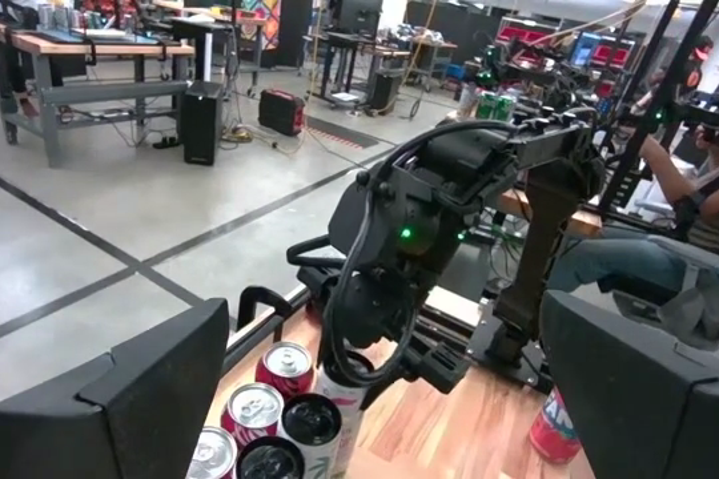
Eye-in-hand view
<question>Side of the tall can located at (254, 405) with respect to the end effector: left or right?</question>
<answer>Left</answer>
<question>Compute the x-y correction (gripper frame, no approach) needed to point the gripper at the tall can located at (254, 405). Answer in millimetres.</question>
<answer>Left 87 millimetres / down 237 millimetres</answer>
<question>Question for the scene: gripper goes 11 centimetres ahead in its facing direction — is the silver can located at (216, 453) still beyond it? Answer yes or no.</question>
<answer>Yes</answer>
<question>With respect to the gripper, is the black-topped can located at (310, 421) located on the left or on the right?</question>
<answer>Left</answer>
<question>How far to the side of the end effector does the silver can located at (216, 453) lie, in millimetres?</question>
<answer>Left 111 millimetres</answer>
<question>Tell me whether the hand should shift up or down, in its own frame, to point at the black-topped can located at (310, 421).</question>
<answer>Down</answer>
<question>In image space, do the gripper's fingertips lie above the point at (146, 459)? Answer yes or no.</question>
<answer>Yes</answer>
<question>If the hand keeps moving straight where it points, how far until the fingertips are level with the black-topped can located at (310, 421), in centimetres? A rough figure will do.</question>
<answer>About 20 centimetres</answer>
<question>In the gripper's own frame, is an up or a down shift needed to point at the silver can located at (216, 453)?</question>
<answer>Down</answer>
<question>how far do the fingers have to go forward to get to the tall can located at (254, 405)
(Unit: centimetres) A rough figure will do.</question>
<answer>About 24 centimetres</answer>
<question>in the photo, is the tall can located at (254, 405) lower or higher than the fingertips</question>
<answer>Lower</answer>
